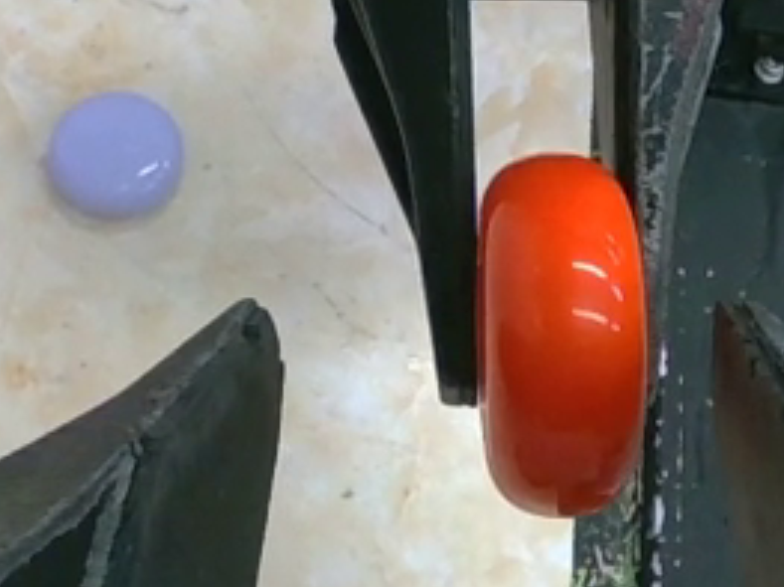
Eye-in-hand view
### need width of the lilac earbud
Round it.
5 cm

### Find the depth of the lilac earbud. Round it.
43 cm

